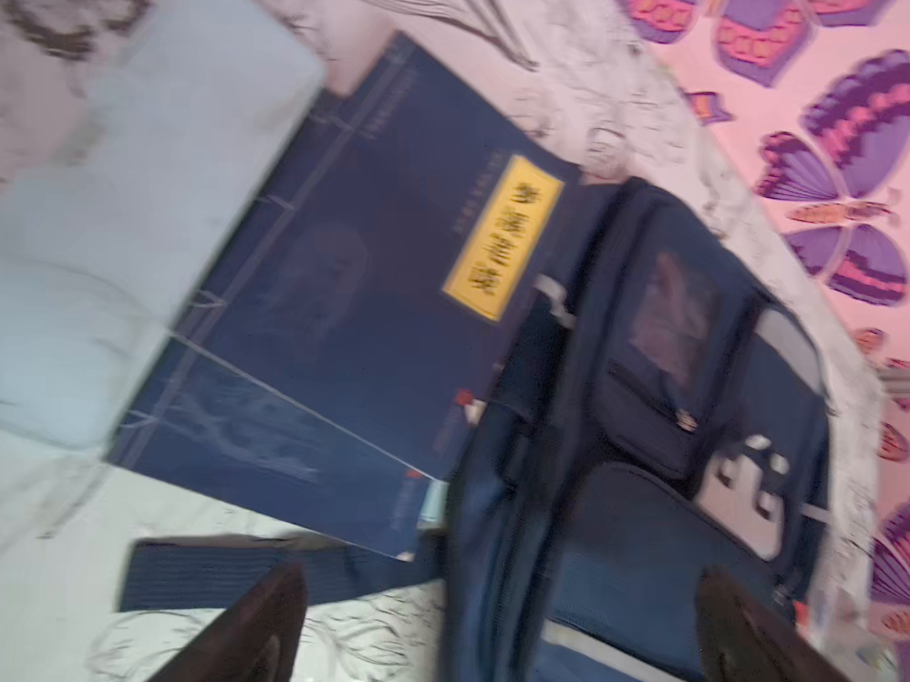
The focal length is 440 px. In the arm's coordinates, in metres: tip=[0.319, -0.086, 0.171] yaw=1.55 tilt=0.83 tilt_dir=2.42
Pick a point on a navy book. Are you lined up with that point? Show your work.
Navy book: pixel (343, 336)
Where the gripper would land, going straight down: (328, 495)
Offset right in the image ≈ 0.002 m
Offset up in the image ≈ 0.068 m
Image right, in the arm's axes = (cos(yaw), sin(yaw)) = (cos(1.55), sin(1.55)) = (0.021, 1.000)
Image up, in the arm's axes = (-sin(yaw), cos(yaw)) = (-1.000, 0.021)
Move = offset right × image right + offset up × image up = 0.002 × (0.021, 1.000) + 0.068 × (-1.000, 0.021) = (-0.068, 0.003) m
New position = tip + move = (0.319, -0.086) + (-0.068, 0.003) = (0.251, -0.083) m
Distance to move = √((-0.068)² + 0.003²) = 0.068 m
Lined up (within 0.02 m)? 0.068 ≥ 0.02, so no
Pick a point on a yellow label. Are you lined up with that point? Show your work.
Yellow label: pixel (494, 257)
Where the gripper would land, going straight down: (328, 495)
Offset right in the image ≈ 0.076 m
Offset up in the image ≈ 0.113 m
Image right, in the arm's axes = (cos(yaw), sin(yaw)) = (cos(1.55), sin(1.55)) = (0.021, 1.000)
Image up, in the arm's axes = (-sin(yaw), cos(yaw)) = (-1.000, 0.021)
Move = offset right × image right + offset up × image up = 0.076 × (0.021, 1.000) + 0.113 × (-1.000, 0.021) = (-0.111, 0.078) m
New position = tip + move = (0.319, -0.086) + (-0.111, 0.078) = (0.208, -0.008) m
Distance to move = √((-0.111)² + 0.078²) = 0.136 m
Lined up (within 0.02 m)? 0.136 ≥ 0.02, so no
